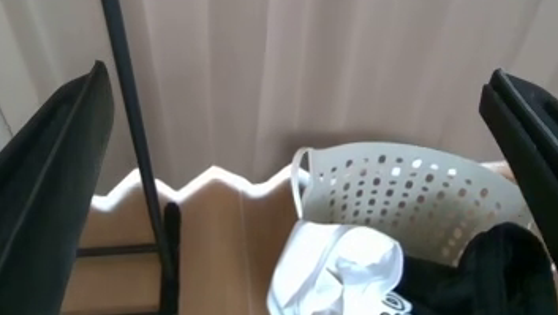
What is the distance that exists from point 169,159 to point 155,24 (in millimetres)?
379

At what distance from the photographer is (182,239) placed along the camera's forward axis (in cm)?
124.0

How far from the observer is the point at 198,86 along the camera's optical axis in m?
1.11

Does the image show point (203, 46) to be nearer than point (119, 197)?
Yes

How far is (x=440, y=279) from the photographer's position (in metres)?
0.85

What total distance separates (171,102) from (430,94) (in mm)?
589

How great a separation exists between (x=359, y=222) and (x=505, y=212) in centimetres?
31.5

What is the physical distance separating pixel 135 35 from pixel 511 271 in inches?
29.69

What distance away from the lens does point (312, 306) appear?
79.0cm

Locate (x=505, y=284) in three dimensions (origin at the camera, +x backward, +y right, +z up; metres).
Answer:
(-0.803, 0.340, -0.189)

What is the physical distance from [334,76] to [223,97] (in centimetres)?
25.4

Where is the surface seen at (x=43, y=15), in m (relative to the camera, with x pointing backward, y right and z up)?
(-0.868, -0.415, 0.250)

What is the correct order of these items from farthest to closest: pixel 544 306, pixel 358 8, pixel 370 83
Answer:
pixel 370 83 → pixel 358 8 → pixel 544 306

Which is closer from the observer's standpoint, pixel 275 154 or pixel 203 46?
pixel 203 46

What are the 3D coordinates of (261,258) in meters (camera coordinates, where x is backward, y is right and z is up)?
(-1.221, -0.042, -0.233)

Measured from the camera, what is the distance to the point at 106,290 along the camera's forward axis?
1.14 meters

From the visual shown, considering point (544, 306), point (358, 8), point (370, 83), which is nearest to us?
point (544, 306)

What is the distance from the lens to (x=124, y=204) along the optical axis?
128.7cm

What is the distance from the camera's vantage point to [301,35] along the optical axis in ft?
3.35

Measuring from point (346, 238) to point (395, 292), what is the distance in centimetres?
11.9

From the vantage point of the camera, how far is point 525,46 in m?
1.10

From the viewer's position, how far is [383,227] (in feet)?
3.96

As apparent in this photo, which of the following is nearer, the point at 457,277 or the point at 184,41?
the point at 457,277
